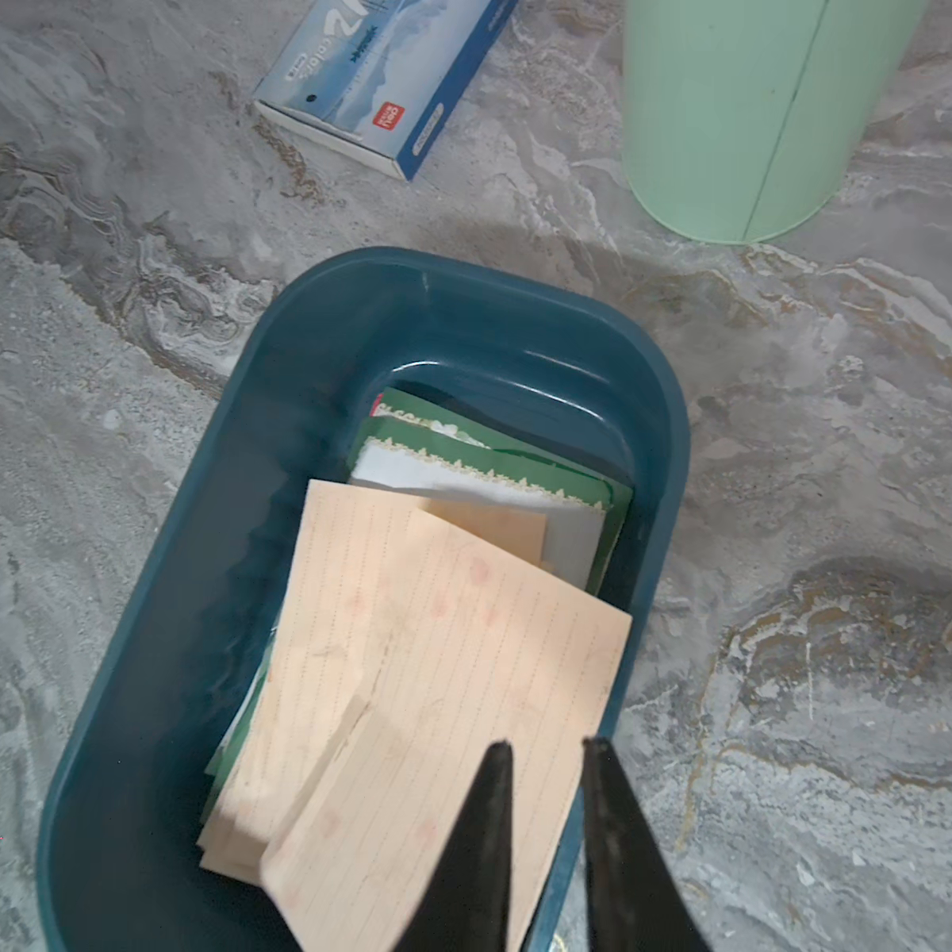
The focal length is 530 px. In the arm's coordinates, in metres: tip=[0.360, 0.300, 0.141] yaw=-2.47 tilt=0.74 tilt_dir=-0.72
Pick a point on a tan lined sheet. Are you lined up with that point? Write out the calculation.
Tan lined sheet: pixel (501, 662)
Where the gripper would land if lowered vertically: (595, 706)
Offset right in the image ≈ -0.034 m
Offset up in the image ≈ 0.010 m
Image right, in the arm's axes = (cos(yaw), sin(yaw)) = (cos(-2.47), sin(-2.47)) = (-0.783, -0.622)
Image up, in the arm's axes = (-sin(yaw), cos(yaw)) = (0.622, -0.783)
Move = offset right · image right + offset up · image up = -0.034 · (-0.783, -0.622) + 0.010 · (0.622, -0.783) = (0.033, 0.013) m
Goal = tip + move = (0.360, 0.300) + (0.033, 0.013) = (0.393, 0.313) m
Distance to move = √(0.033² + 0.013²) = 0.035 m
Lined up (within 0.02 m)? 0.035 ≥ 0.02, so no
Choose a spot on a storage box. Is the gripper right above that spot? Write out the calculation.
Storage box: pixel (364, 84)
Where the gripper would land if lowered vertically: (595, 706)
Offset right in the image ≈ -0.122 m
Offset up in the image ≈ 0.282 m
Image right, in the arm's axes = (cos(yaw), sin(yaw)) = (cos(-2.47), sin(-2.47)) = (-0.783, -0.622)
Image up, in the arm's axes = (-sin(yaw), cos(yaw)) = (0.622, -0.783)
Move = offset right · image right + offset up · image up = -0.122 · (-0.783, -0.622) + 0.282 · (0.622, -0.783) = (0.271, -0.145) m
Goal = tip + move = (0.360, 0.300) + (0.271, -0.145) = (0.631, 0.155) m
Distance to move = √(0.271² + (-0.145)²) = 0.307 m
Lined up (within 0.02 m)? 0.307 ≥ 0.02, so no
